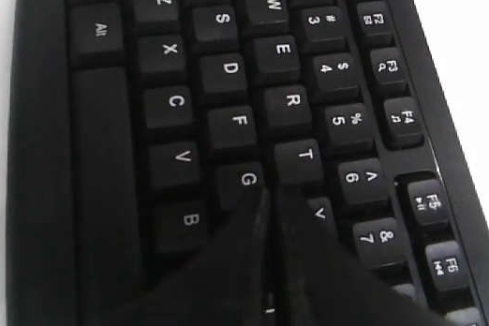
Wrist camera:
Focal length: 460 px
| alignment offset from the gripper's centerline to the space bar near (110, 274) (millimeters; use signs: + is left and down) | 45, 13 |
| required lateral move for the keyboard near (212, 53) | left |
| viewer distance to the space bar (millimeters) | 129 |
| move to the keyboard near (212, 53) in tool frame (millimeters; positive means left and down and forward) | 19, -38, 53 |
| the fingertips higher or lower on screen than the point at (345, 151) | lower |
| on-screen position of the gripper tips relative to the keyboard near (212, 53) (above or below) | below |
